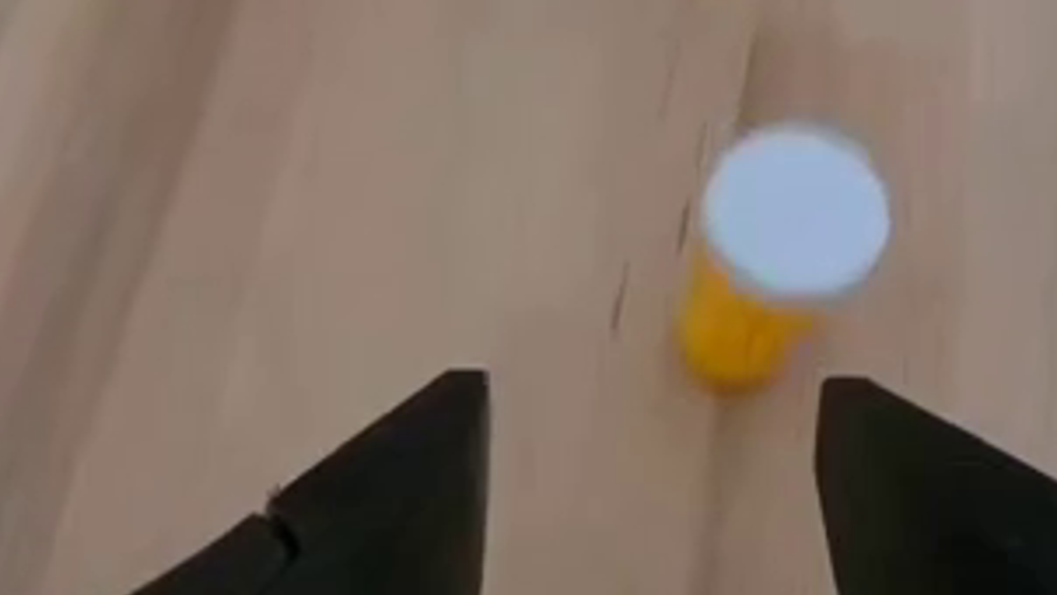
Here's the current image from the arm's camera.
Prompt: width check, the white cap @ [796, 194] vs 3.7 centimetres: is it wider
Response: no

